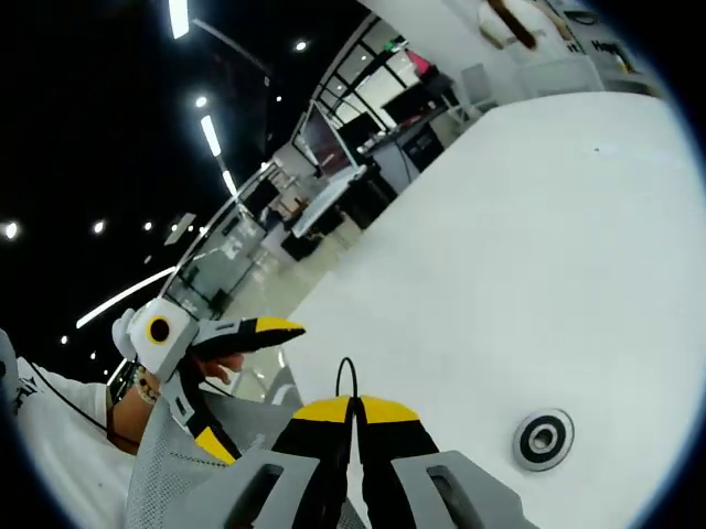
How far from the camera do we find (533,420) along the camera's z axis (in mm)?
92

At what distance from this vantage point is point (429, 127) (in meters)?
1.763

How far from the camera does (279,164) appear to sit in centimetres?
490.6

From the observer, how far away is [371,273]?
0.396 m

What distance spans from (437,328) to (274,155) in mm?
5803

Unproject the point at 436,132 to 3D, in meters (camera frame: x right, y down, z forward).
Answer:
(0.762, -1.407, 1.799)

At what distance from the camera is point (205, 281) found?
4.602 m

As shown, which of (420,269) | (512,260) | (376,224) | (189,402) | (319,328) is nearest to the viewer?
(189,402)

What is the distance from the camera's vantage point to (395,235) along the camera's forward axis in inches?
17.15

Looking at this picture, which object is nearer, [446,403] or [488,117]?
[446,403]

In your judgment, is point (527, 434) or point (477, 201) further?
point (477, 201)

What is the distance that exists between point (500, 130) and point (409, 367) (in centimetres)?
66.2

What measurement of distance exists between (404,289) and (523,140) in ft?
1.468

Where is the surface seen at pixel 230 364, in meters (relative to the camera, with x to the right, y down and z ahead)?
(-0.144, 0.096, 0.228)

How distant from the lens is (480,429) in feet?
0.418

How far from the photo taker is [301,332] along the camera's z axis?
0.683ft

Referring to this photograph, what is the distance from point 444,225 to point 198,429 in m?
0.403
